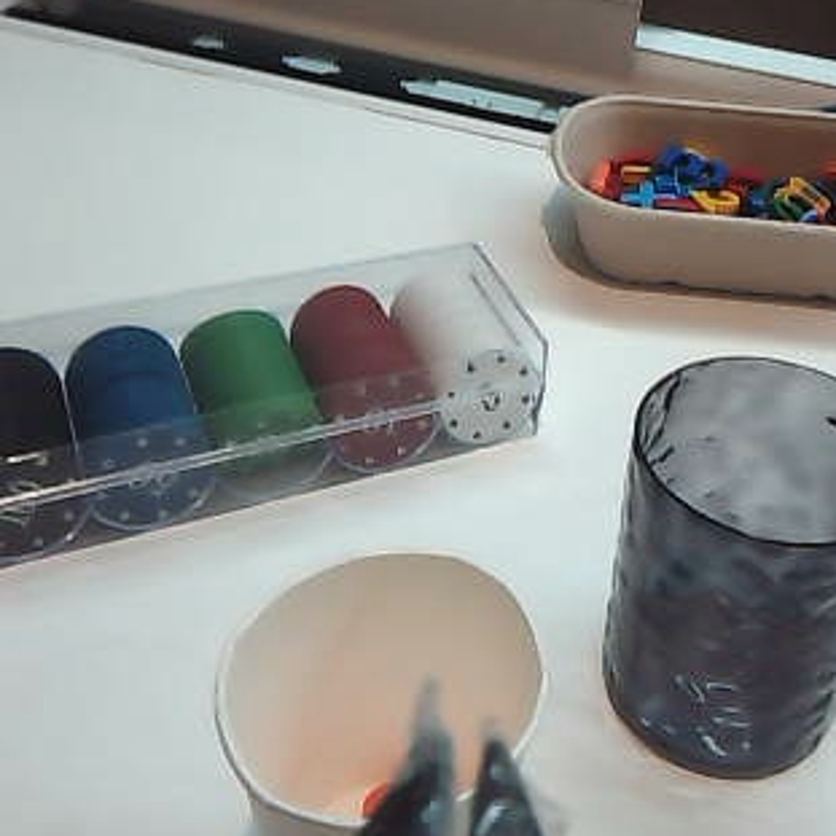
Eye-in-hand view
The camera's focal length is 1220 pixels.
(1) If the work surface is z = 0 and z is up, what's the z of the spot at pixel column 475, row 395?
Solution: It's 25 mm up.
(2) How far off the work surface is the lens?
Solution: The camera is at 314 mm.
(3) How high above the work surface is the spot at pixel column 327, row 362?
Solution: It's 36 mm up.
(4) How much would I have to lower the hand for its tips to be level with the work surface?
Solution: The tips are 229 mm up.
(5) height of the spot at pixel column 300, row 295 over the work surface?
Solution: It's 37 mm up.
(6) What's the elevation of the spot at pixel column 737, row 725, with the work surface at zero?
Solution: It's 25 mm up.
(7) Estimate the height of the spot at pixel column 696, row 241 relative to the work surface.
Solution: It's 33 mm up.
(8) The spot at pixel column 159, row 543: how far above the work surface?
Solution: It's 0 mm up.
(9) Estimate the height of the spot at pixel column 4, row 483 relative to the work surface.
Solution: It's 35 mm up.
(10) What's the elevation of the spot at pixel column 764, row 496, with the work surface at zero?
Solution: Its height is 45 mm.
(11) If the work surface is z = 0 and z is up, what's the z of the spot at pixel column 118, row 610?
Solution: Its height is 0 mm.
